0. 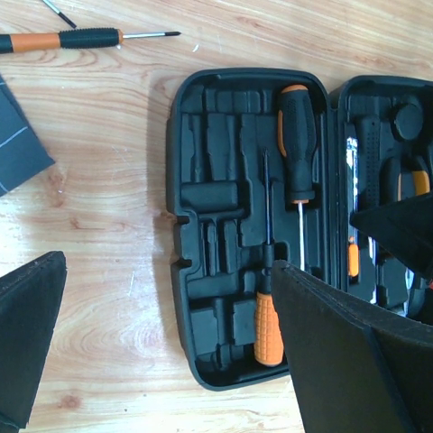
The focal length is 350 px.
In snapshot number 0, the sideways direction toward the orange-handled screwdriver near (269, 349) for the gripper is right.
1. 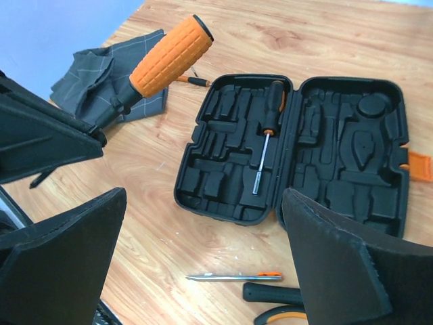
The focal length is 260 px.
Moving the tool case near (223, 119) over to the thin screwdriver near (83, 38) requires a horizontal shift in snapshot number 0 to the left.
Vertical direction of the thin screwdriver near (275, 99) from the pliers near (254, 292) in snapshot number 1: up
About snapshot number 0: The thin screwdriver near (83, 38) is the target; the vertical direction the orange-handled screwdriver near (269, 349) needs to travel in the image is up.
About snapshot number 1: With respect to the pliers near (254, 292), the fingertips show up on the left side of the frame.
